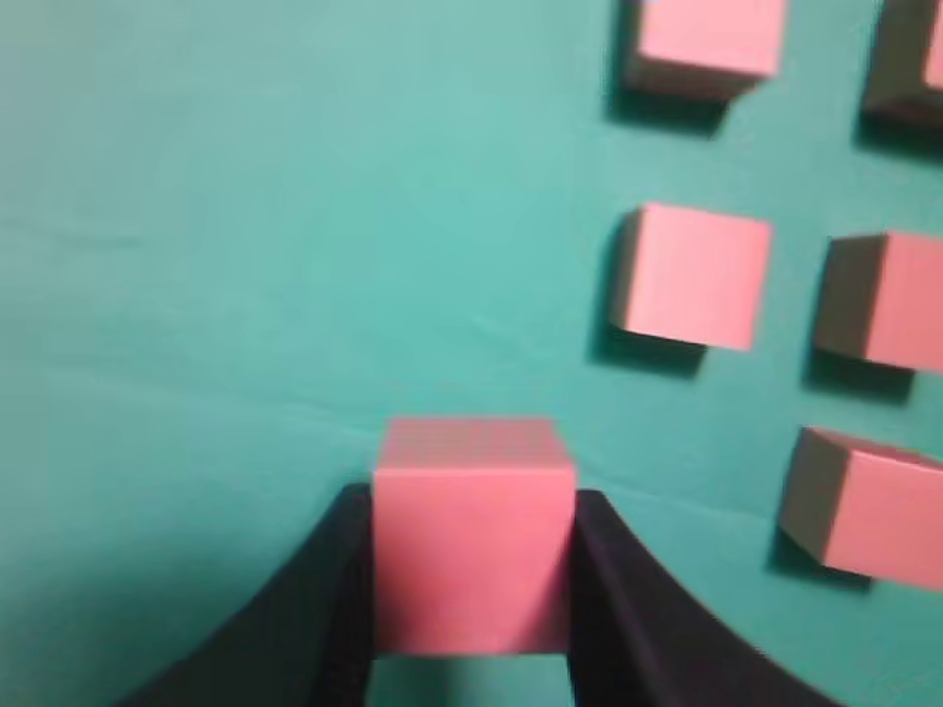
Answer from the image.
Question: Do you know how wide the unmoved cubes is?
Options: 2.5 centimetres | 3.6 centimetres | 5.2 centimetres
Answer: 3.6 centimetres

